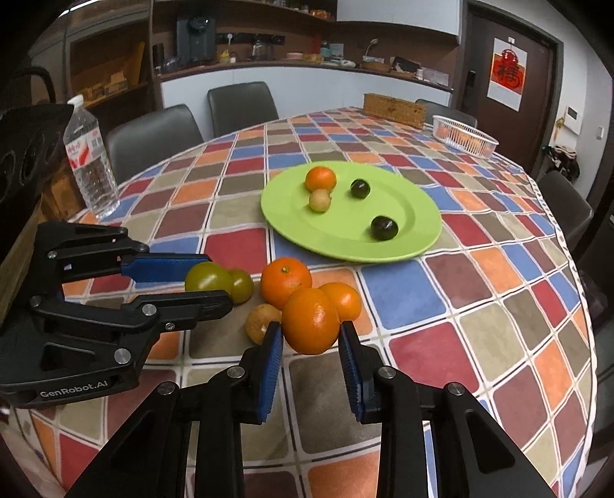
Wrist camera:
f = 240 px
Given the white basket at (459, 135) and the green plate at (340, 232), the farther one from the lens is the white basket.
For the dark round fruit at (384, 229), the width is 2.8 cm.
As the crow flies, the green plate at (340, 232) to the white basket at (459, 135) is 67.6 cm.
